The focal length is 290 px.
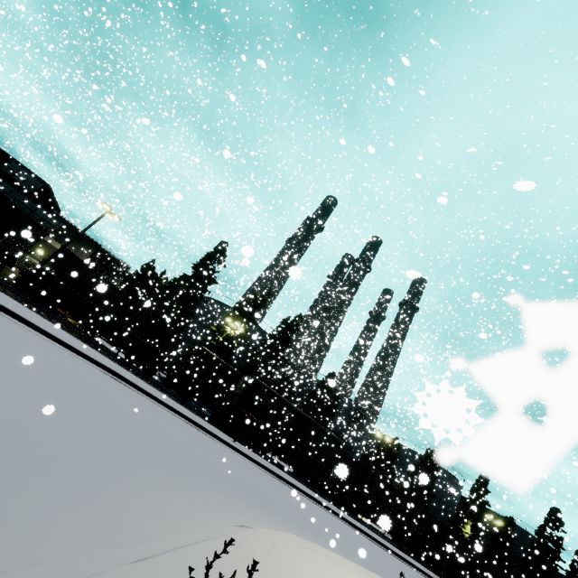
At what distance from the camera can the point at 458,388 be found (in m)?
0.92

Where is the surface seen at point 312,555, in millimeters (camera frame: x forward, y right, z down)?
(5133, 425, 4740)

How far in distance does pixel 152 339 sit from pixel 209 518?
2373cm

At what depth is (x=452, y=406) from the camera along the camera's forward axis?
2.95ft

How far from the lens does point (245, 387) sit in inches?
995

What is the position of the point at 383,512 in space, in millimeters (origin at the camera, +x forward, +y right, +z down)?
(26719, 8725, 20665)

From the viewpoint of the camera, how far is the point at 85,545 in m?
2.24

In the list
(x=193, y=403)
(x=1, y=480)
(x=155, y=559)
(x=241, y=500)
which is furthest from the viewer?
(x=193, y=403)

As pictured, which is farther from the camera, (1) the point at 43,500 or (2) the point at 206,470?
(2) the point at 206,470

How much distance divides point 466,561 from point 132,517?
42.0m

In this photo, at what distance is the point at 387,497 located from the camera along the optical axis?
91.8 feet

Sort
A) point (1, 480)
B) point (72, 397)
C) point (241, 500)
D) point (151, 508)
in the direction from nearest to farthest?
point (1, 480), point (151, 508), point (72, 397), point (241, 500)

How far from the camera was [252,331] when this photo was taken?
41.7m

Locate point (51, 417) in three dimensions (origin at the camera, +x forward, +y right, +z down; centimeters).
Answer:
(418, -343, 186)

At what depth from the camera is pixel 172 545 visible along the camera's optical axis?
9.30ft

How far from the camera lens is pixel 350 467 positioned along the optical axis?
27516 millimetres

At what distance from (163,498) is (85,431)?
1700 mm

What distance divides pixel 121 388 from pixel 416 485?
154ft

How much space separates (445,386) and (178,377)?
1136 inches

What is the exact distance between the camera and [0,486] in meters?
2.24

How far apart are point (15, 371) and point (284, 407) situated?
76.2 ft

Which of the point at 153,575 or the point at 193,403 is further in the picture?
the point at 193,403

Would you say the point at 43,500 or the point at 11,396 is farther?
the point at 11,396
